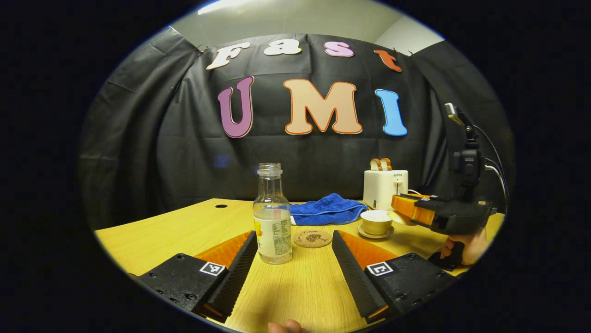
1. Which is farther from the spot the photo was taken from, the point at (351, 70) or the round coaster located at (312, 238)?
My answer is the point at (351, 70).
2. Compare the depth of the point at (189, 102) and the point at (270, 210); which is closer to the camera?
The point at (270, 210) is in front.
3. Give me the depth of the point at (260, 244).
The camera is 21.1 cm from the point at (260, 244).
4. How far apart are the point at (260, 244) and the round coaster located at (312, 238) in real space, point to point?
About 15.1 cm.
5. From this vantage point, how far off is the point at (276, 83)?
Looks like 58.7 cm.
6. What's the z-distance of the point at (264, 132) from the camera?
The depth is 60.8 cm.
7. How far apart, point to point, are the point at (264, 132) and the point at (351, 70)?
Roughly 59.4 cm in a straight line.
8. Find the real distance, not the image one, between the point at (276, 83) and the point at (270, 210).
approx 64.9 cm
